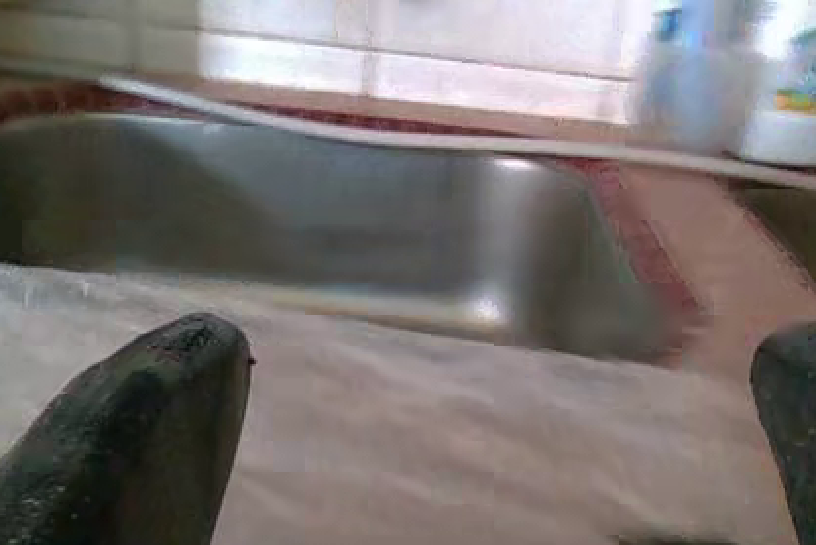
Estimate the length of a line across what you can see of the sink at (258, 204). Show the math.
True span ≈ 12.5 cm
Endpoints: (246, 288), (269, 128)
Span in the image = √((269 - 246)² + (288 - 128)²) = 162 px
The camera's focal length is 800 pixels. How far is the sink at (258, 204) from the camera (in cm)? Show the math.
Depth = focal length · true span / span in the image = 800 · 12.5 / 162 = 61.7 cm
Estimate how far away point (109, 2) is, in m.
0.615
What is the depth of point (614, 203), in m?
0.469
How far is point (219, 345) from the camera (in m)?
0.090
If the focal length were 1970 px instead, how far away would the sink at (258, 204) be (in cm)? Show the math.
Depth = focal length · true span / span in the image = 1970 · 12.5 / 162 = 152.0 cm
